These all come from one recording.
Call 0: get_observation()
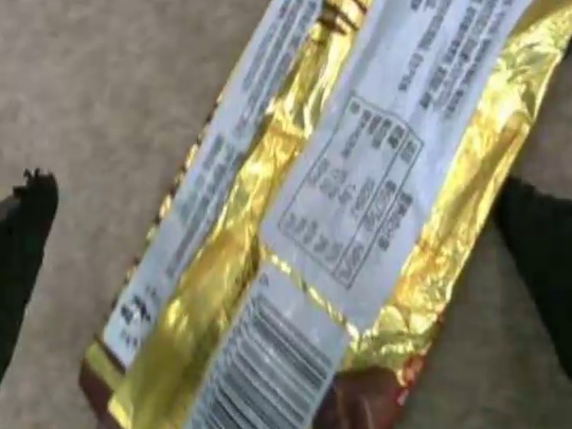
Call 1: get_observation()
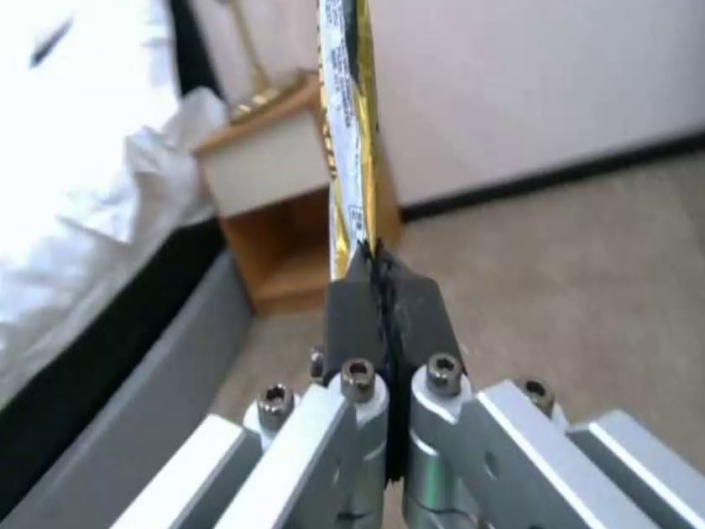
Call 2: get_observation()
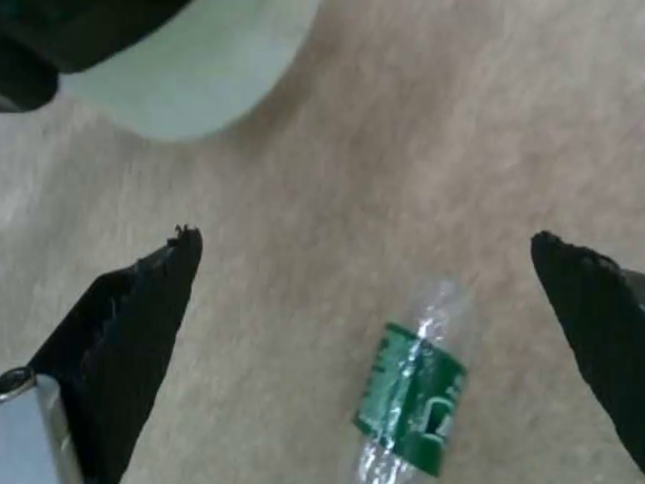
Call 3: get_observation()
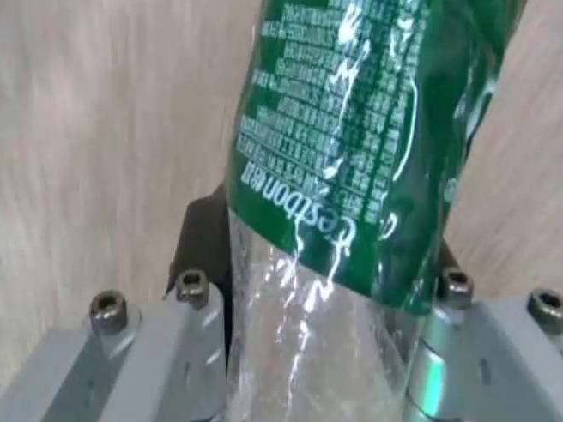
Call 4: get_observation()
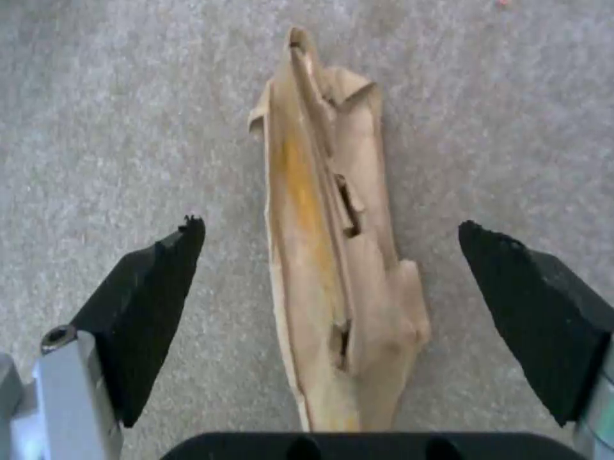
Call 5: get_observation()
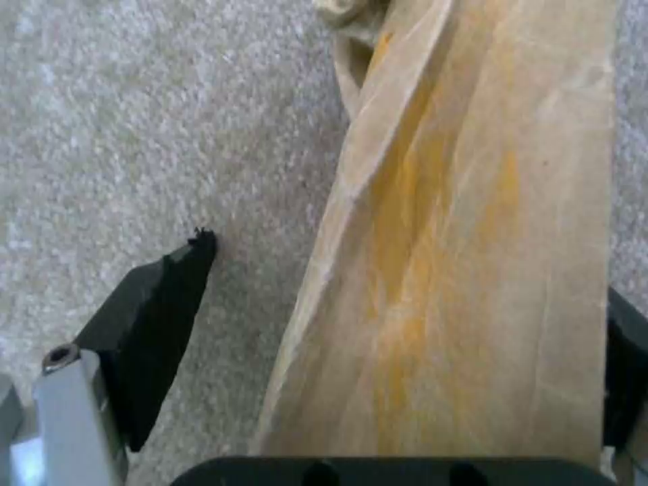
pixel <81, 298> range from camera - 12.8cm
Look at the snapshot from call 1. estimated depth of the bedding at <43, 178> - 81.3cm
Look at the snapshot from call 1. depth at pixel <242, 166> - 106.2cm
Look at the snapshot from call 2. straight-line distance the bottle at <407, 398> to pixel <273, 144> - 22.1cm
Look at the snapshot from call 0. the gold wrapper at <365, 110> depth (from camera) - 13.1cm
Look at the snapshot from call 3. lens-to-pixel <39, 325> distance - 22.0cm
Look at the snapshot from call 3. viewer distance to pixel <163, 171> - 22.2cm
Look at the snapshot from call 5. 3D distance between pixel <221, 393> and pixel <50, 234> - 8.4cm
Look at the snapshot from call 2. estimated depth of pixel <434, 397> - 24.2cm
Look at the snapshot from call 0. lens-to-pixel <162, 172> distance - 15.4cm
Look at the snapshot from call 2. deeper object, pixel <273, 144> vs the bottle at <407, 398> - pixel <273, 144>
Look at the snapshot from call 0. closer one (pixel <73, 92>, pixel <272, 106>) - pixel <272, 106>
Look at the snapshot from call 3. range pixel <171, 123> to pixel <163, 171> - 2.0cm
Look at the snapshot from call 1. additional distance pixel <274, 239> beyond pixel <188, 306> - 27.0cm
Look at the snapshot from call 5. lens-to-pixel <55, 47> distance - 14.1cm
